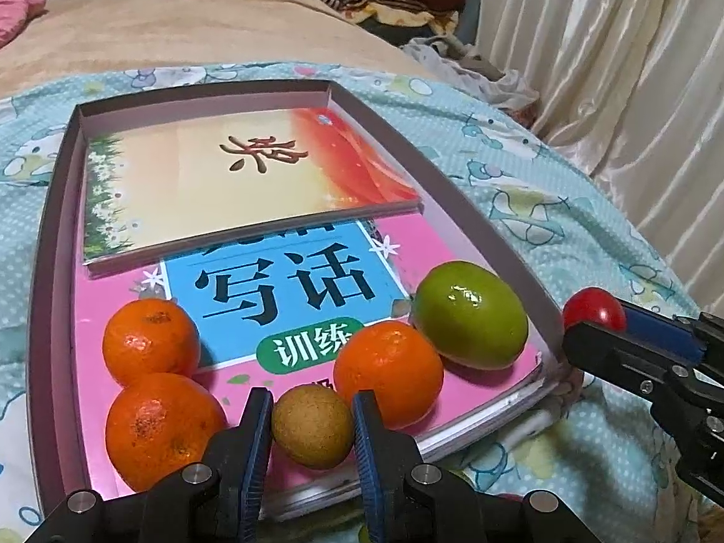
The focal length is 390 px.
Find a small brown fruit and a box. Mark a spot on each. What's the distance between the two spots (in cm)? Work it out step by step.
Small brown fruit: at (312, 424), depth ~ 10.5 cm
Box: at (474, 226), depth ~ 21.1 cm
Gap across the image ~ 12.3 cm
Depth gap = 21.1 - 10.5 = 10.6 cm
Distance = sqrt(gap across the image**2 + depth gap**2) = sqrt(12.3**2 + 10.6**2) = 16.2 cm
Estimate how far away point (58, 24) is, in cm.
57.8
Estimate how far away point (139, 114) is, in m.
0.255
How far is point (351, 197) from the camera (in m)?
0.227
